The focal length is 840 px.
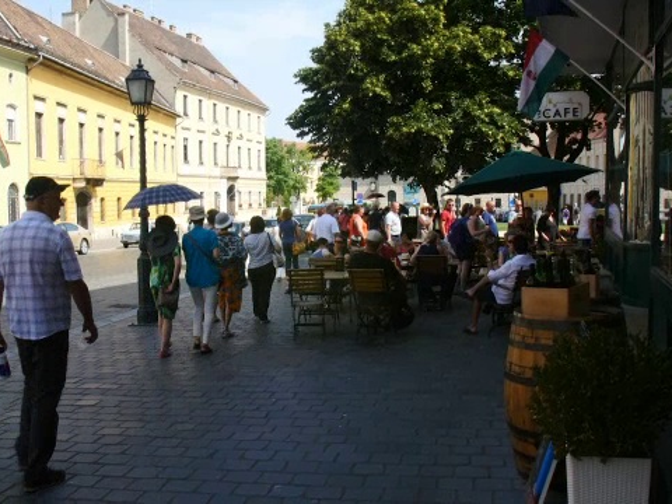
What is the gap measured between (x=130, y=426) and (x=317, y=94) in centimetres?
2311

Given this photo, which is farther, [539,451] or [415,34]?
[415,34]

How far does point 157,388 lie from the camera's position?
8177 mm

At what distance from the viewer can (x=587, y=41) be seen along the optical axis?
1301 cm

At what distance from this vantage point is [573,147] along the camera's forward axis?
970 inches

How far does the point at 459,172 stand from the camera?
86.6 feet

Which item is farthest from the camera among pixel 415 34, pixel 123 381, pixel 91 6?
pixel 91 6

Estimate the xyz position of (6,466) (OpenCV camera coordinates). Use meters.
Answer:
(-2.27, 1.48, 5.72)

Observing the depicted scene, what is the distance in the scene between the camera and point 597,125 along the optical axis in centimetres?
1695

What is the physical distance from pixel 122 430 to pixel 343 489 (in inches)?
88.2

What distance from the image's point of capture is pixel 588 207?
1453cm

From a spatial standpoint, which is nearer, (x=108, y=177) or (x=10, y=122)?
(x=10, y=122)

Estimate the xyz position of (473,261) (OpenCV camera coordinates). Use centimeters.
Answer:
(277, 18, 1711)

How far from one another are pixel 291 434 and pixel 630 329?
364cm

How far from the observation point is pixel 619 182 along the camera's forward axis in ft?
36.4

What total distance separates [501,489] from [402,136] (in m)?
18.8

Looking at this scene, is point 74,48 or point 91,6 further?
point 91,6

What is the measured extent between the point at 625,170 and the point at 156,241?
574 cm

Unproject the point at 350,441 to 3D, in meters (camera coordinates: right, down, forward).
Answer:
(0.11, 1.40, 6.25)

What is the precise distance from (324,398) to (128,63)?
187ft

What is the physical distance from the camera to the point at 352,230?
21.1 metres

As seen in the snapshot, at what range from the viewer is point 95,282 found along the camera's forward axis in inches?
850

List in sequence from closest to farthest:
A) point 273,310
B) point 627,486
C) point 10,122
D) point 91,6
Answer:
point 627,486 < point 273,310 < point 10,122 < point 91,6
